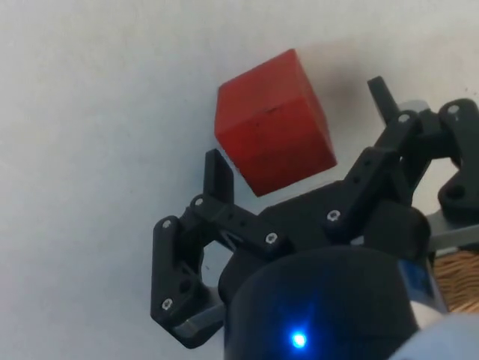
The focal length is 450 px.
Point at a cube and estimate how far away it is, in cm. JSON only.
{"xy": [273, 122], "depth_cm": 22.2}
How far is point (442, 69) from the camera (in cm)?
25.6
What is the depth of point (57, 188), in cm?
32.0
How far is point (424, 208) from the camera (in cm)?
32.6
